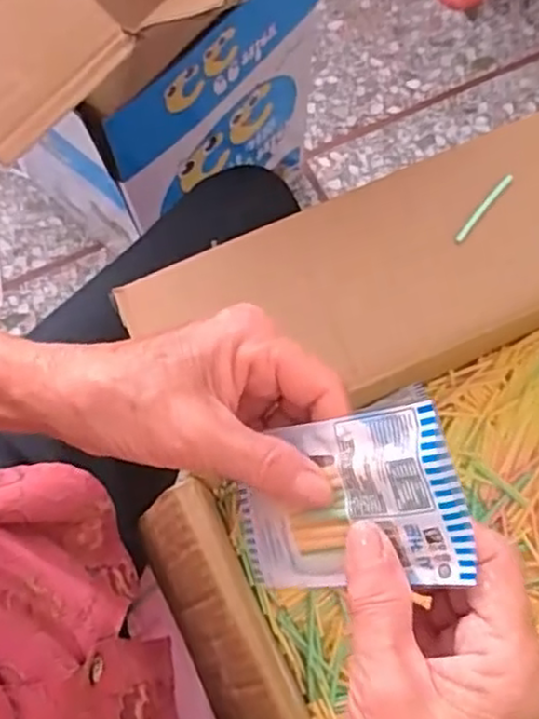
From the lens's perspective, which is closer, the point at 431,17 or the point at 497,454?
the point at 497,454

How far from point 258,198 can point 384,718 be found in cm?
47.1

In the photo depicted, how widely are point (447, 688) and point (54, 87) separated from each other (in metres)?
0.40

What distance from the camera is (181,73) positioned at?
0.67m

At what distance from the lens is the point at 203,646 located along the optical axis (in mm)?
500

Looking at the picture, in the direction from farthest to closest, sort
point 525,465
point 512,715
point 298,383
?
point 525,465, point 298,383, point 512,715

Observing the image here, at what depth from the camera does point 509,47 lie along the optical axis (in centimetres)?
123.2

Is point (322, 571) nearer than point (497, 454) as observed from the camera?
Yes

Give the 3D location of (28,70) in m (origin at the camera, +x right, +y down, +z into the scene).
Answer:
(-0.148, -0.178, 0.443)

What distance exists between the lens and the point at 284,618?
604 millimetres

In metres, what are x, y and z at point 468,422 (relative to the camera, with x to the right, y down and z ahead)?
(0.178, 0.056, 0.643)

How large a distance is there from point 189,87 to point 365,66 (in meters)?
0.62

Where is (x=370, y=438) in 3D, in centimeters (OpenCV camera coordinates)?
(3.7, 2.9, 26.4)

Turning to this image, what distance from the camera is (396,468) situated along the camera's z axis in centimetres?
25.3

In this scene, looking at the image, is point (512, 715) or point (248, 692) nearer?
point (512, 715)

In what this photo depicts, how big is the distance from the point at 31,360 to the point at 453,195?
1.066ft

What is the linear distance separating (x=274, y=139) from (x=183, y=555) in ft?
2.19

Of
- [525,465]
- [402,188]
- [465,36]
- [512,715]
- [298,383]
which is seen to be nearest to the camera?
[512,715]

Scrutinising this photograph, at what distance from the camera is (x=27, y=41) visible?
17.53 inches

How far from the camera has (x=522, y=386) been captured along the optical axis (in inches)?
25.20

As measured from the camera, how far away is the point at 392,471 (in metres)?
0.25

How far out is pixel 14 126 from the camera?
440mm
